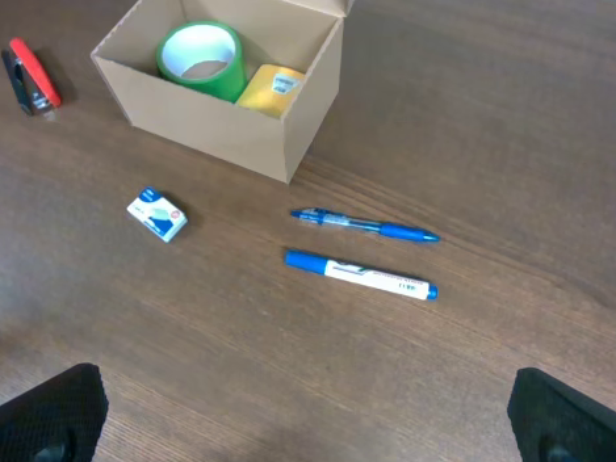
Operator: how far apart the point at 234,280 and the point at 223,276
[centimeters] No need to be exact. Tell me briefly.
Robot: Measured point to point, the point at 234,280 and the point at 223,276 are 1 cm apart.
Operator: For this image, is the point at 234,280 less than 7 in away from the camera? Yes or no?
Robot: no
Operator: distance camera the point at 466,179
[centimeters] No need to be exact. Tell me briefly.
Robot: The point at 466,179 has a depth from the camera of 44 cm.
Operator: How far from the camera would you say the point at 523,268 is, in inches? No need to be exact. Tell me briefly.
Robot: From the viewpoint of this photo, the point at 523,268 is 16 in away.
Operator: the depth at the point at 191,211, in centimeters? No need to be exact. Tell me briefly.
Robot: In this image, the depth of the point at 191,211 is roughly 43 cm.
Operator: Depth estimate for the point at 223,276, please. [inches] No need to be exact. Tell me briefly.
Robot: In this image, the depth of the point at 223,276 is roughly 16 in.
